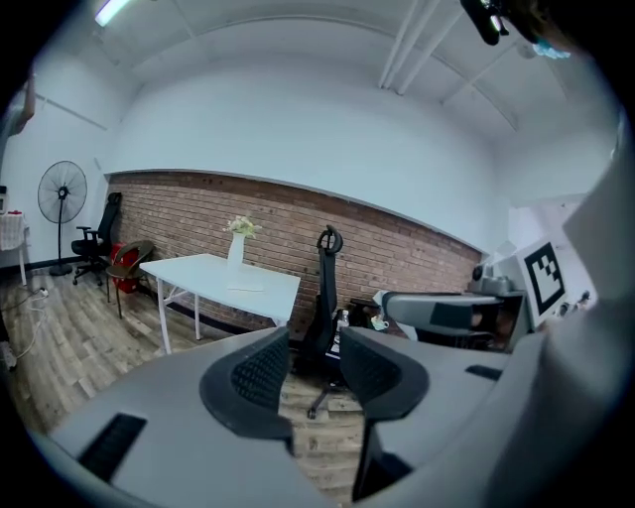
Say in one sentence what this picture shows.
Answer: A wide-angle view of a room with a wood-look floor, a white table holding a vase of flowers, several chairs and a low brick-patterned wall section, with dark-edged gripper fingers in the foreground.
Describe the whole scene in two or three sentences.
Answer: A fisheye camera looks across a room with white upper walls, a band of brick along the lower wall and a wood-look floor. A white table with a white vase of flowers stands near the middle, with black office chairs, a brown chair and a standing fan around the room. Grey and black gripper parts fill the foreground, and a black-and-white square marker is visible on the right.
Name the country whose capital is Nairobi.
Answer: Kenya.
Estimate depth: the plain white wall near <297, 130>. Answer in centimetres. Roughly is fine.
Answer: 101 centimetres
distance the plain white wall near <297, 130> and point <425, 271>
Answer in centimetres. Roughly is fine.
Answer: 174 centimetres
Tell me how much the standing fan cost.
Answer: Can't tell from the photo.
